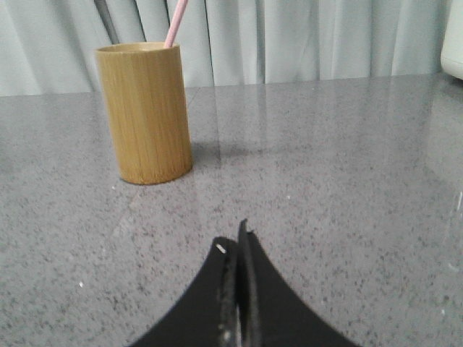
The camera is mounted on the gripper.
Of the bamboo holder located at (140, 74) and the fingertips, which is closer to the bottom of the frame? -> the fingertips
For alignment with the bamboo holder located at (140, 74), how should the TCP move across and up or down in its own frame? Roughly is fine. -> left: 8 cm, up: 4 cm
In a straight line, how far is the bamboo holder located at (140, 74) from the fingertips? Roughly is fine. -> 25 cm
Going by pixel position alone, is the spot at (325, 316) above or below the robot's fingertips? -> below
